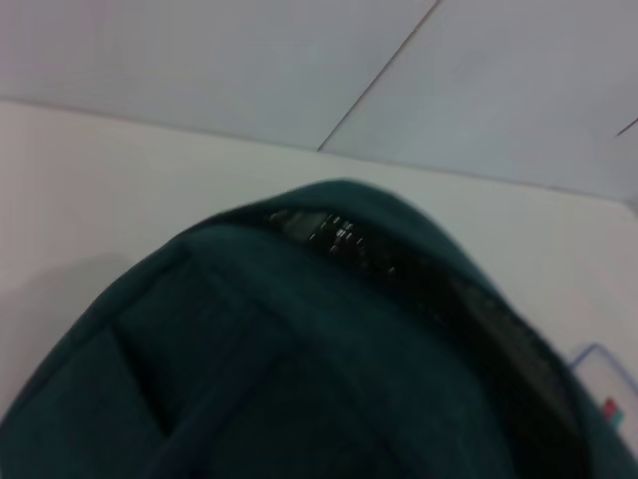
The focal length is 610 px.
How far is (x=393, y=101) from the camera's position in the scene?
52.7 centimetres

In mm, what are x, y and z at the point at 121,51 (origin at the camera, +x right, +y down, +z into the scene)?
(-123, -123, 393)

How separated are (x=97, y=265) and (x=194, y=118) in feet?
0.513

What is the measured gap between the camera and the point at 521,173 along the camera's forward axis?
0.728 m

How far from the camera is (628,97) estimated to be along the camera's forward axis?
0.649 m

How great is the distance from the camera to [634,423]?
58.9 cm

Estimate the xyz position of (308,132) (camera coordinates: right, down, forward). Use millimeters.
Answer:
(-4, -96, 526)

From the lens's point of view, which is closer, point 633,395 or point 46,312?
point 46,312

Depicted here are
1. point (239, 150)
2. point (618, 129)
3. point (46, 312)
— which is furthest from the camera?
point (618, 129)

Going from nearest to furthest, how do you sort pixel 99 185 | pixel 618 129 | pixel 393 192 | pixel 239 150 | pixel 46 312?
pixel 46 312, pixel 99 185, pixel 239 150, pixel 393 192, pixel 618 129

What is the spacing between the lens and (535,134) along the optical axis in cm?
65.7

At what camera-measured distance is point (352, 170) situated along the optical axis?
1.878 feet

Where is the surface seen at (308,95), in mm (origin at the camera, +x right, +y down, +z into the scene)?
(-3, -117, 485)

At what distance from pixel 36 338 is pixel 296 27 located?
26.0 centimetres

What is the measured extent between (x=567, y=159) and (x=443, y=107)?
10.06 inches

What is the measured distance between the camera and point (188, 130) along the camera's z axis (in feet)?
1.558

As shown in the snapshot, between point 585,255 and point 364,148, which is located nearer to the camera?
point 364,148

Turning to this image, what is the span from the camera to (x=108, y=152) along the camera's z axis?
1.367 feet

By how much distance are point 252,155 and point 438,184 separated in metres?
0.235

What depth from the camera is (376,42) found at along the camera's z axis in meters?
0.458

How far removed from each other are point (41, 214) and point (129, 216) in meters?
0.053

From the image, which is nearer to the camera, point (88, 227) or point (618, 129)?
point (88, 227)

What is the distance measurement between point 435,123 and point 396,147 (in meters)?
0.043
